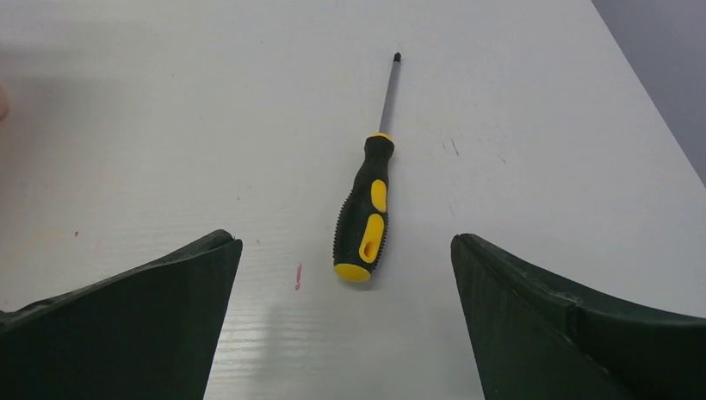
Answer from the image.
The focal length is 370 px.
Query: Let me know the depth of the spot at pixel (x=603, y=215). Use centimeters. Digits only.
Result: 25.3
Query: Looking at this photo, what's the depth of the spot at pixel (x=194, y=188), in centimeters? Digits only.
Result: 24.3
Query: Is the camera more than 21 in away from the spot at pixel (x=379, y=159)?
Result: no
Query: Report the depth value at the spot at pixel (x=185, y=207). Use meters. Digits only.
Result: 0.235
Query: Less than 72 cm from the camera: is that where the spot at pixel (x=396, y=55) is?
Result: yes
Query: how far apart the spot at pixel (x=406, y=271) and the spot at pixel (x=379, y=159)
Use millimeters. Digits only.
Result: 73
